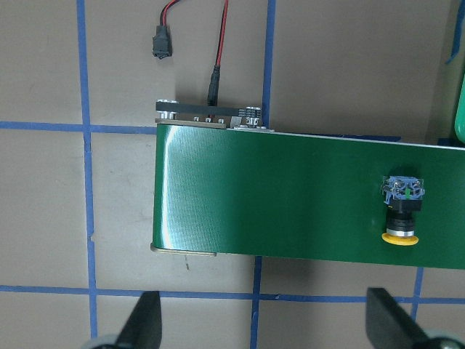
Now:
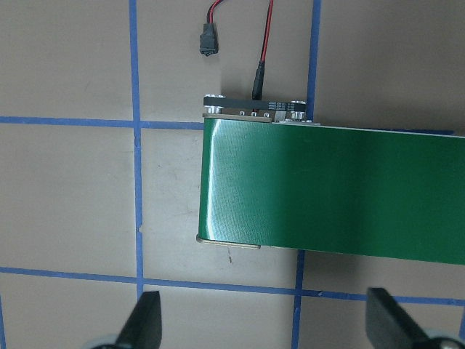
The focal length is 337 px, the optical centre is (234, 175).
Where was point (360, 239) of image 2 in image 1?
[313, 244]
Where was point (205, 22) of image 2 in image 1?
[159, 24]
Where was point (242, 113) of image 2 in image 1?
[196, 118]
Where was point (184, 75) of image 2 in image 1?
[136, 78]
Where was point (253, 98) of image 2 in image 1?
[208, 104]
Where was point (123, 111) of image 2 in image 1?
[72, 114]
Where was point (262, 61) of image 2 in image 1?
[217, 66]
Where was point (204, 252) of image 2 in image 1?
[160, 260]
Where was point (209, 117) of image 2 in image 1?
[162, 123]
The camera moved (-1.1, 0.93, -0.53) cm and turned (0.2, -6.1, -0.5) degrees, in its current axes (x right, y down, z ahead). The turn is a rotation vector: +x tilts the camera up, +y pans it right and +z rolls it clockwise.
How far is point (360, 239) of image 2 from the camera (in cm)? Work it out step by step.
Same point in image 1: (313, 244)
Lens distortion: small
Without the rotation = (313, 244) rotated by (-0.2, 6.1, 0.5) degrees = (351, 248)
Parallax in x = 351 − 360 = -9 px, too small to triangulate
Estimated depth ≈ 40.2 cm
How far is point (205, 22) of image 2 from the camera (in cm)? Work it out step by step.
Same point in image 1: (159, 24)
Lens distortion: small
Without the rotation = (159, 24) rotated by (-0.2, 6.1, 0.5) degrees = (197, 28)
Parallax in x = 197 − 205 = -8 px, too small to triangulate
Estimated depth ≈ 44.6 cm
